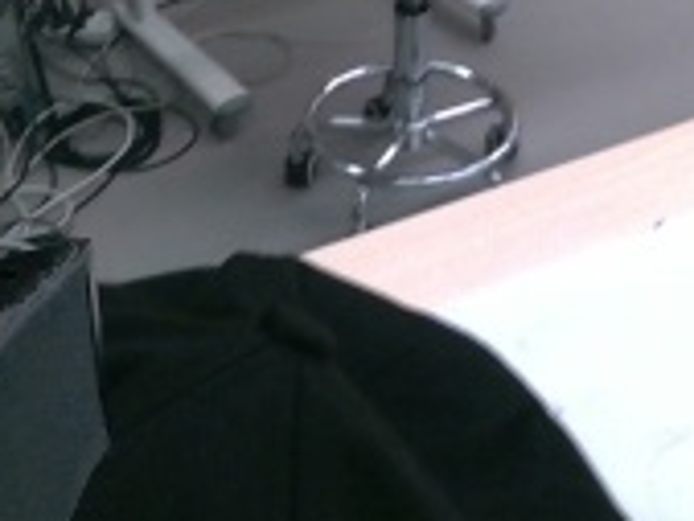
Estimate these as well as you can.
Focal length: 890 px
Going straight from pixel <367, 22> to the black cap near <326, 518> covers 171.3 centimetres.
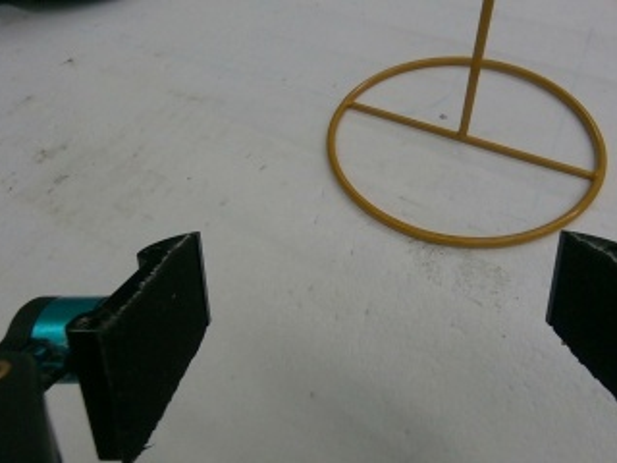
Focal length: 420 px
Going straight from pixel <6, 361> to pixel <60, 184> covers 23.3 centimetres.
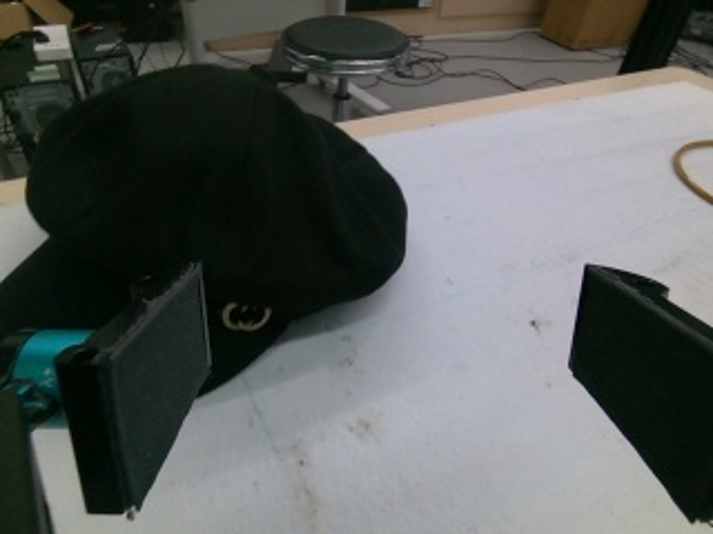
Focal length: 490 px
Going straight from pixel <277, 23> to pixel <333, 348> covers 183.0 centimetres.
